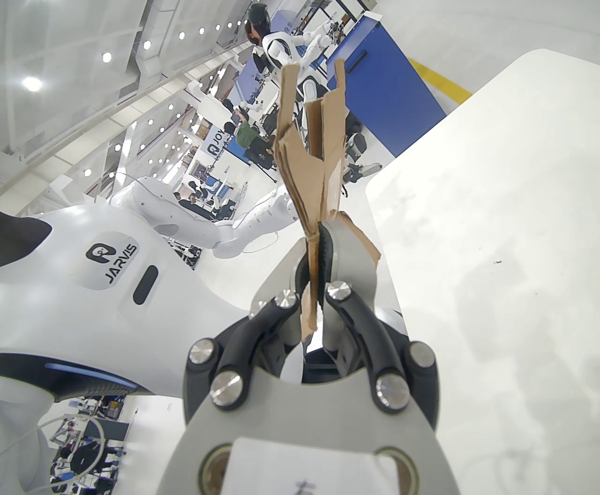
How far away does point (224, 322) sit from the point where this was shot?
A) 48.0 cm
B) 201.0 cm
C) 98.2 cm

A

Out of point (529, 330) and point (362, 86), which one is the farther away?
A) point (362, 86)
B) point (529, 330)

A

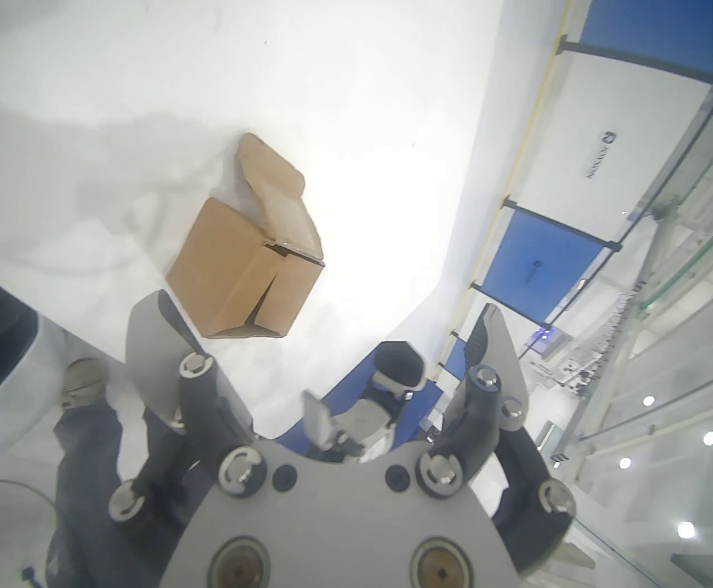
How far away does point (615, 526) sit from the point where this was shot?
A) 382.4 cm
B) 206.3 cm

A

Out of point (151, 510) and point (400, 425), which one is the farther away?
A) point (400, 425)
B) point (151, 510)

A

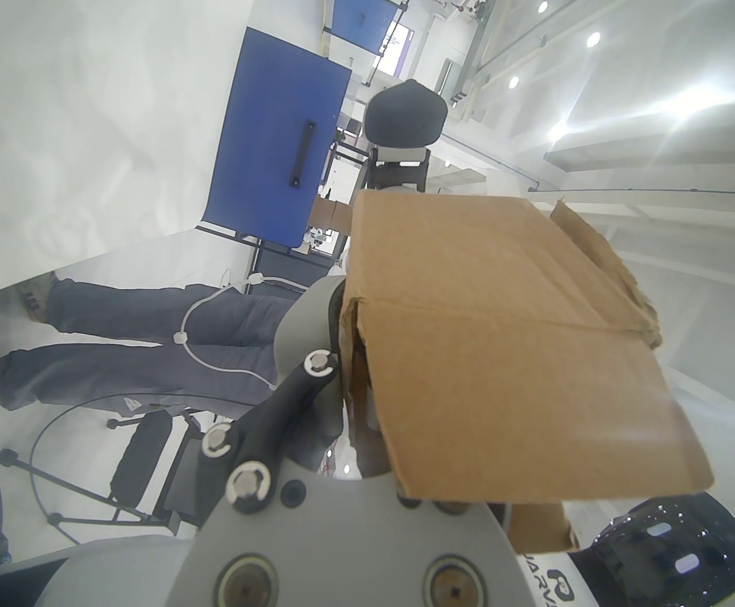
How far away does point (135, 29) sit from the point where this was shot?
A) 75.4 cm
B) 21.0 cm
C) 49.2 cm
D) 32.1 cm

B

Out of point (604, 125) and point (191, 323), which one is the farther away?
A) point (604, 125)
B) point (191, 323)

A

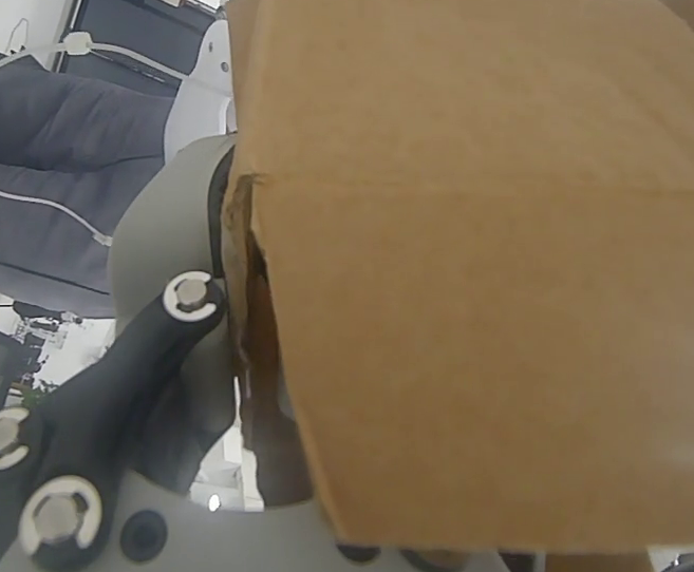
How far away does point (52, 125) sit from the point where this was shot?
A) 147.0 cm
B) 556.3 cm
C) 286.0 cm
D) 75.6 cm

D

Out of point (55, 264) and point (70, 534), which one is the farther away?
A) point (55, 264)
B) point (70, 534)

A

